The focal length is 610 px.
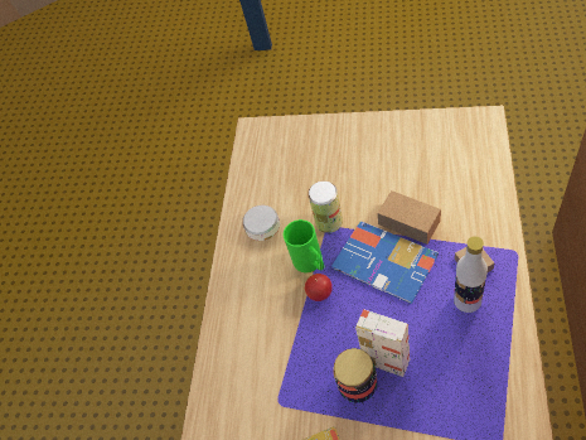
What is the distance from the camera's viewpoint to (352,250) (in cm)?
137.9

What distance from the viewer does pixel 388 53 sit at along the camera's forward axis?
269.2cm

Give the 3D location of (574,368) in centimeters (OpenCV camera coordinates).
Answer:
(86.0, 45.5, 176.9)

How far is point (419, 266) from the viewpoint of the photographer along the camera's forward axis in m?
1.323

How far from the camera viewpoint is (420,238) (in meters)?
1.361

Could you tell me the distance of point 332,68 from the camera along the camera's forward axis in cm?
269.8

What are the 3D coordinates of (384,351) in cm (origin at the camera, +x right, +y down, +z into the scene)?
(17.5, 24.6, 112.5)

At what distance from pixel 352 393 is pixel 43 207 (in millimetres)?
1799

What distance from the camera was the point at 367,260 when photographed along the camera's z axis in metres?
1.356

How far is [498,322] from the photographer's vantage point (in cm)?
122.8

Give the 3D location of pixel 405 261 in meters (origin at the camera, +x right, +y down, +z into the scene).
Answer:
(0.253, 0.093, 1.337)

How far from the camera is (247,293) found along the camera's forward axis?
4.534ft

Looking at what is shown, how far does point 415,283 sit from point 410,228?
5.00 inches

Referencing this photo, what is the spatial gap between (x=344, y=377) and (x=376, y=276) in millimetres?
279

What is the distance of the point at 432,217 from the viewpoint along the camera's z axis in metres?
1.343
